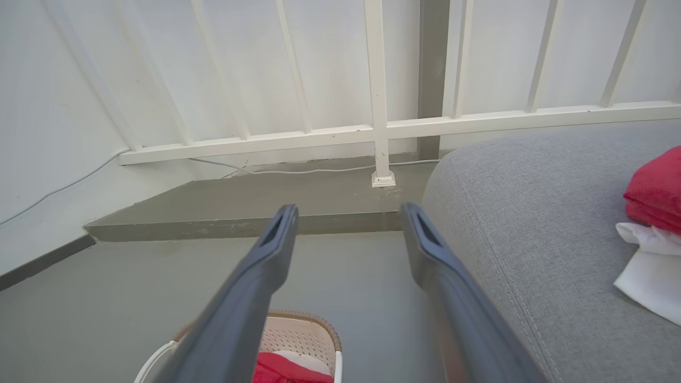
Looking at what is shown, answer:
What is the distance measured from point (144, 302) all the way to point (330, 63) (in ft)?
2.828

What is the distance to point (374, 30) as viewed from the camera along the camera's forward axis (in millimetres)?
570

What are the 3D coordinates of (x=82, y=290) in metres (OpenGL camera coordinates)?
(-0.737, -0.282, -0.707)

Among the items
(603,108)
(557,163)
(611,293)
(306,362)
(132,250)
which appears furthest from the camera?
(132,250)

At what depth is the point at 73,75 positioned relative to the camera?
26.33 inches

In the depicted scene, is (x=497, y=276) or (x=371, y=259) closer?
(x=497, y=276)

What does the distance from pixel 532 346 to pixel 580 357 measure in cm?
2.9

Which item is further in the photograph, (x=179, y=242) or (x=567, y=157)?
(x=179, y=242)

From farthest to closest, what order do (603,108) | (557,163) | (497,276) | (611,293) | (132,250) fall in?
(132,250) > (603,108) > (557,163) > (497,276) > (611,293)

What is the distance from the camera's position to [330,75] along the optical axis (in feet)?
2.808

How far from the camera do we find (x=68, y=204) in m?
0.776

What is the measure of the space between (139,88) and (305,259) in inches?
28.89

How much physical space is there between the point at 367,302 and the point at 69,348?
70.4 centimetres

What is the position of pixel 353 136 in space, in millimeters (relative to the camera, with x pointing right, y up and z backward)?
(35, 150, -714)

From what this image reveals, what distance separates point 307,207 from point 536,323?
0.613m

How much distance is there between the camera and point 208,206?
82.6cm

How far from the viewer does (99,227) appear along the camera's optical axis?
0.830 metres

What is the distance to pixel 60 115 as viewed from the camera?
0.684 m

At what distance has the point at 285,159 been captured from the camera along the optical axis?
1.053m

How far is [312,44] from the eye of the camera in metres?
0.807

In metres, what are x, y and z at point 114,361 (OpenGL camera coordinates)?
(-0.486, -0.368, -0.532)

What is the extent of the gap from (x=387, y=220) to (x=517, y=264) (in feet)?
1.545

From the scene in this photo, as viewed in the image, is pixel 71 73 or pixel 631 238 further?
pixel 71 73
